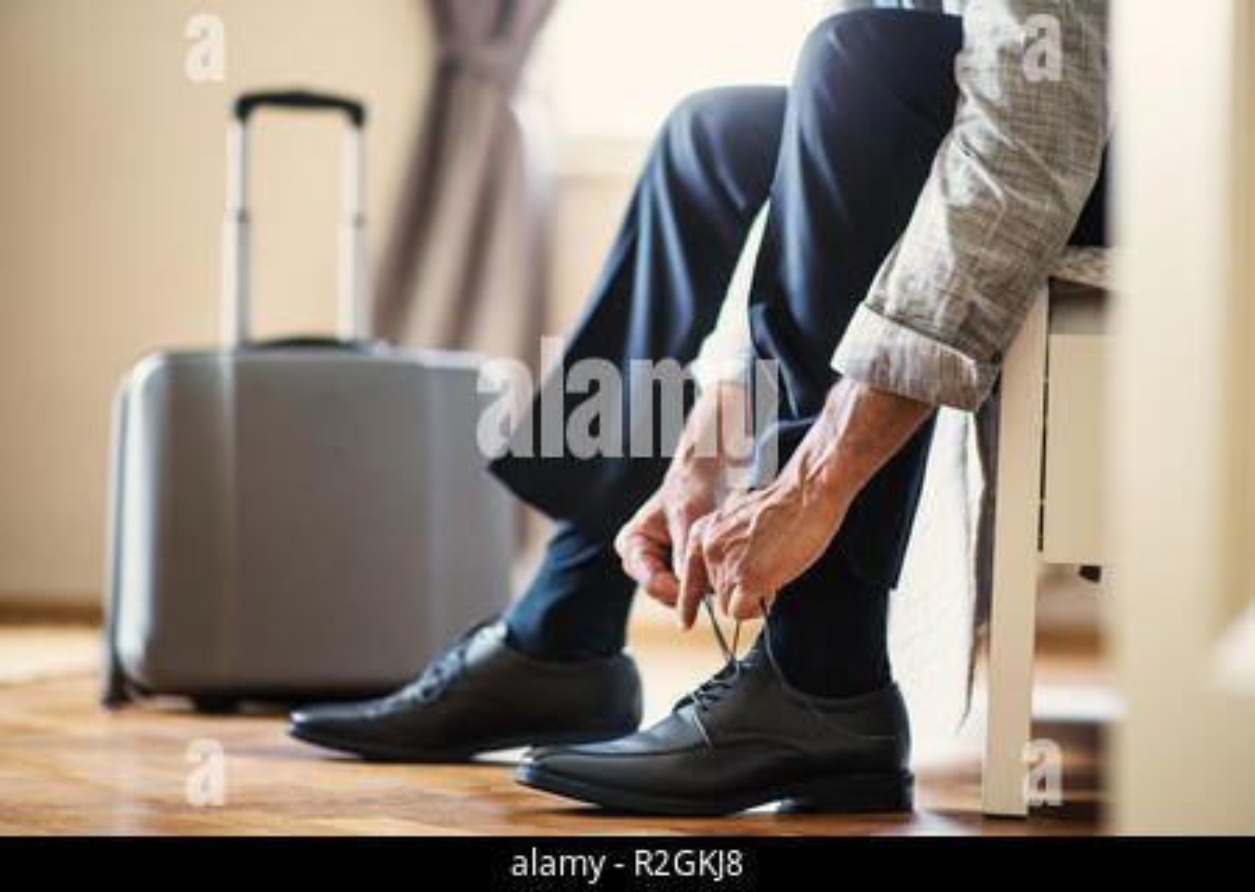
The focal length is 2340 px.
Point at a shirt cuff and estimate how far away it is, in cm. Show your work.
Position in the image: (910, 363)
Endpoints: (843, 338), (988, 391)
Apparent size = √((988 − 843)² + (391 − 338)²) = 154 px
Real size ≈ 11.3 cm
Distance = focal length × real size ÷ apparent size = 2340 × 11.3 ÷ 154 = 171.7 cm
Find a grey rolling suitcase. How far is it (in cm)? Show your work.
Position in the image: (297, 494)
Endpoints: (269, 695), (352, 104)
Apparent size = √((352 − 269)² + (695 − 104)²) = 597 px
Real size ≈ 66.8 cm
Distance = focal length × real size ÷ apparent size = 2340 × 66.8 ÷ 597 = 261.8 cm
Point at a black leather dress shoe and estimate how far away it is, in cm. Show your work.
Position in the image: (743, 751)
Endpoints: (517, 770), (907, 740)
Apparent size = √((907 − 517)² + (770 − 740)²) = 391 px
Real size ≈ 30.2 cm
Distance = focal length × real size ÷ apparent size = 2340 × 30.2 ÷ 391 = 180.7 cm
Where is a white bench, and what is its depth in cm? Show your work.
Position in the image: (1044, 494)
Endpoints: (994, 812), (1077, 249)
Apparent size = √((1077 − 994)² + (812 − 249)²) = 569 px
Real size ≈ 44.6 cm
Distance = focal length × real size ÷ apparent size = 2340 × 44.6 ÷ 569 = 183.4 cm
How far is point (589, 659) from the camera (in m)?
2.063
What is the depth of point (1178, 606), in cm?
122.1
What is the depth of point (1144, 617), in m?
1.225
